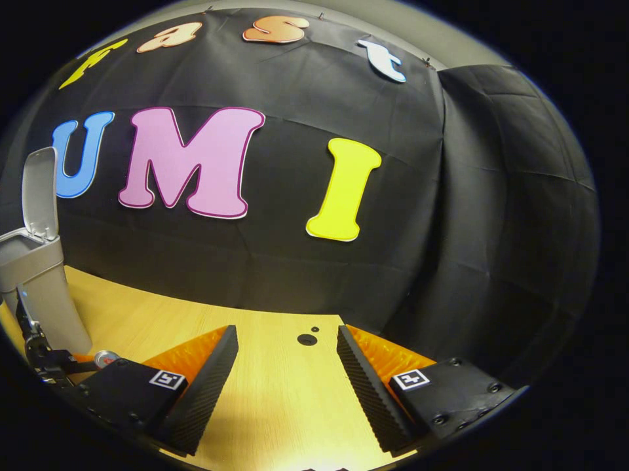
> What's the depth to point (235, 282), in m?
0.559 metres.
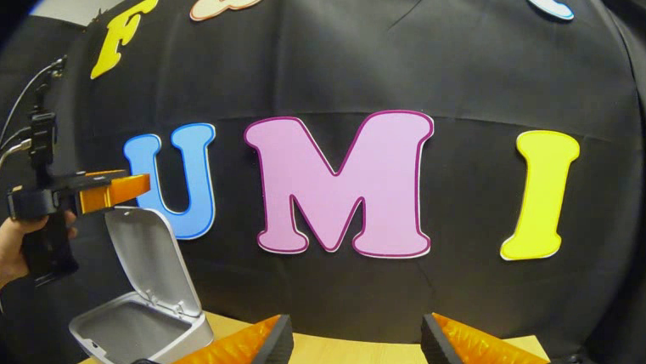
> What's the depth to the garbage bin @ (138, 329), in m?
0.358 metres.
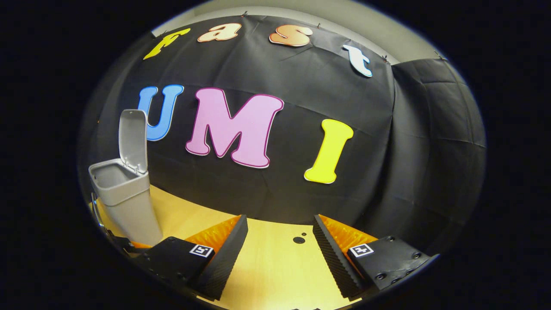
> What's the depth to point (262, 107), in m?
0.477 metres.
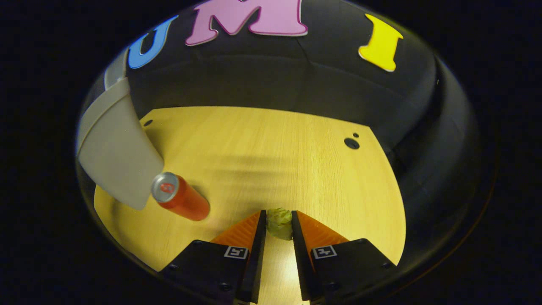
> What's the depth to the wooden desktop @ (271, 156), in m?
0.321 metres.
